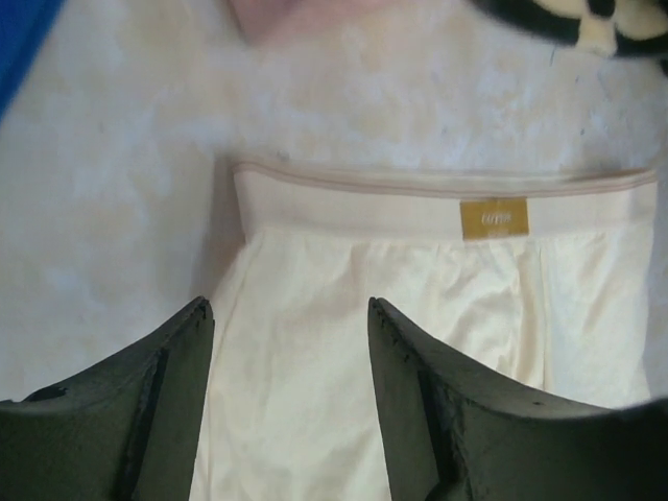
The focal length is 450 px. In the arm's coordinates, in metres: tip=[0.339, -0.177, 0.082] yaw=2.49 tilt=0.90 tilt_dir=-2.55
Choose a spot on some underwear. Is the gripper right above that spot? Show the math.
Underwear: pixel (505, 256)
Where the gripper would land: (234, 286)
Gap right in the picture ≈ 0.178 m
Gap up in the picture ≈ 0.012 m
Picture right, in the arm's axes = (cos(yaw), sin(yaw)) = (cos(2.49), sin(2.49)) = (-0.795, 0.606)
Picture up, in the arm's axes = (-sin(yaw), cos(yaw)) = (-0.606, -0.795)
Move = gap right * picture right + gap up * picture up = 0.178 * (-0.795, 0.606) + 0.012 * (-0.606, -0.795) = (-0.149, 0.098) m
Goal = tip + move = (0.339, -0.177) + (-0.149, 0.098) = (0.190, -0.079) m
Length of the move = sqrt((-0.149)^2 + 0.098^2) = 0.178 m
Lined up (within 0.02 m)? 0.178 >= 0.02, so no
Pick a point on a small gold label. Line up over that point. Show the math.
Small gold label: pixel (493, 218)
Where the gripper would land: (234, 286)
Gap right in the picture ≈ 0.164 m
Gap up in the picture ≈ 0.036 m
Picture right, in the arm's axes = (cos(yaw), sin(yaw)) = (cos(2.49), sin(2.49)) = (-0.795, 0.606)
Picture up, in the arm's axes = (-sin(yaw), cos(yaw)) = (-0.606, -0.795)
Move = gap right * picture right + gap up * picture up = 0.164 * (-0.795, 0.606) + 0.036 * (-0.606, -0.795) = (-0.152, 0.071) m
Goal = tip + move = (0.339, -0.177) + (-0.152, 0.071) = (0.187, -0.106) m
Length of the move = sqrt((-0.152)^2 + 0.071^2) = 0.168 m
Lined up to begin with (within 0.02 m)? 0.168 >= 0.02, so no
